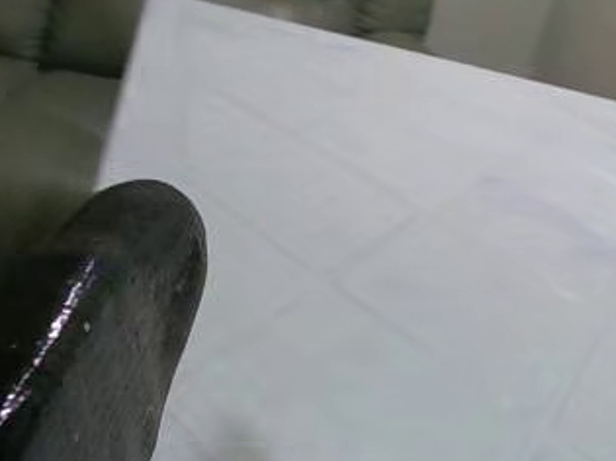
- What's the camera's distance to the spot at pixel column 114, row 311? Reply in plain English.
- The image puts the spot at pixel column 114, row 311 at a depth of 8cm.
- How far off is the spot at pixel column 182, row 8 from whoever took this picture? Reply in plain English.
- The range from the camera to the spot at pixel column 182, row 8 is 70cm.
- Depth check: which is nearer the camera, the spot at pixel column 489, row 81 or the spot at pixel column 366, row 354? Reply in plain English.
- Of the two, the spot at pixel column 489, row 81 and the spot at pixel column 366, row 354, the one nearest the camera is the spot at pixel column 366, row 354.
